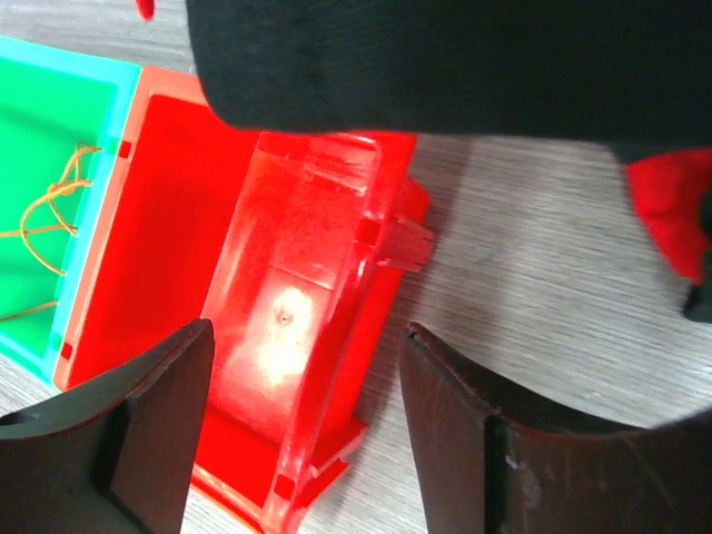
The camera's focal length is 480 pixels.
what depth is the spot at pixel column 292, row 346 at 24.2 centimeters
How much distance separates the camera from the red bin at pixel column 169, row 223? 21.7 centimeters
Work out how far the spot at pixel column 560, row 177 is from the camera's viewpoint. 20.6 centimeters
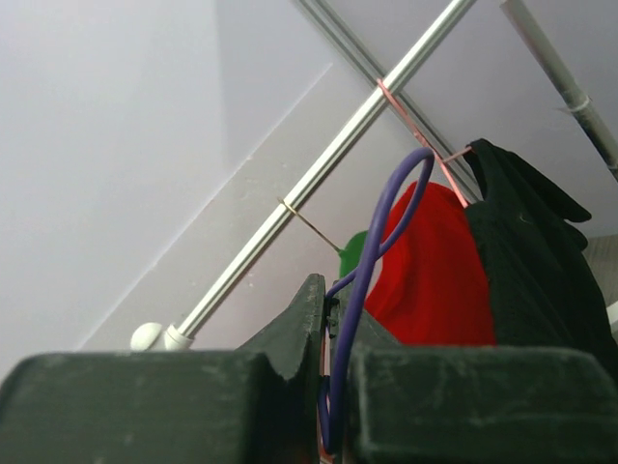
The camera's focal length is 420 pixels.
what depth is the spot at pixel column 237, row 161 at 64.1 centimeters
How much distance separates the camera from the spot at pixel column 597, row 164? 68.6 centimeters
Work out how far the spot at pixel column 38, row 19 is from the camera's viewpoint. 54.7 centimeters
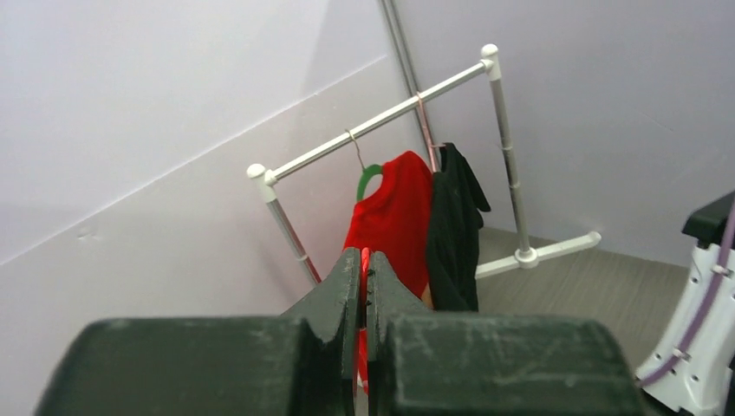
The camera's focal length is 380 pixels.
what depth is the spot at pixel column 367, row 245 at 66.6 centimeters
How much distance separates the camera from the spot at pixel column 29, row 213? 56.2 centimeters
Work out how far the spot at pixel column 666, row 37 is from the camera's viewpoint. 64.9 centimeters
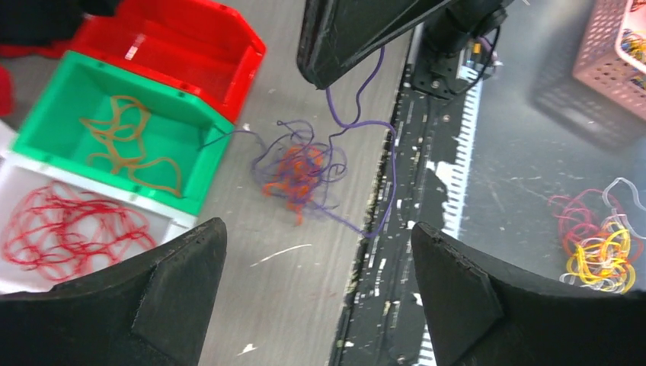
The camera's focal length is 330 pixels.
what depth is the pink basket at pixel column 617, row 53 at 49.1 centimeters
How much distance separates the camera from the spot at pixel column 363, row 74? 49.8 centimeters
Work out how far the red bin at pixel column 182, row 46 is from the camera's viewpoint. 45.0 centimeters
